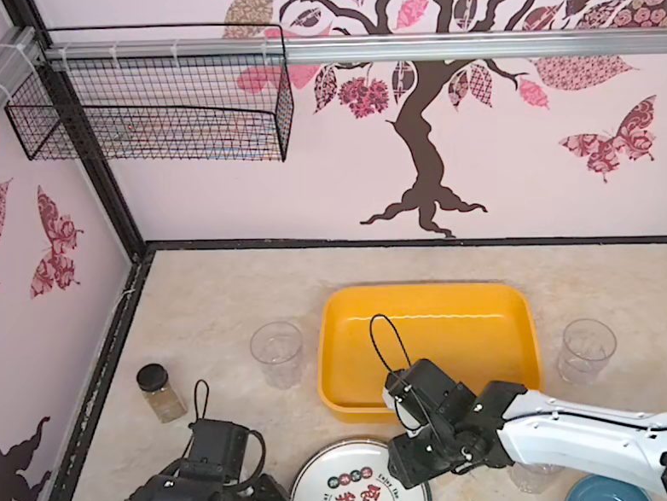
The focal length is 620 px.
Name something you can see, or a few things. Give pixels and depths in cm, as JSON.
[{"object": "clear cup near bowls", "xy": [533, 479], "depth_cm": 88.9}, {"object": "black wire basket", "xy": [206, 110], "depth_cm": 81.2}, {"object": "black-capped bottle", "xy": [165, 403], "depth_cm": 93.7}, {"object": "aluminium rail bar", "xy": [6, 70], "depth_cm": 82.9}]
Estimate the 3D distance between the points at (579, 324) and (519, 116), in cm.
37.5
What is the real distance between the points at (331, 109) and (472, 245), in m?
0.388
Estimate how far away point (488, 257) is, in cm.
121.3
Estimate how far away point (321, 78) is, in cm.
101.4
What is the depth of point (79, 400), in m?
1.080
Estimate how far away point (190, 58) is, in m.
0.917
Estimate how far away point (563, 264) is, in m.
1.214
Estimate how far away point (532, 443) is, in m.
0.607
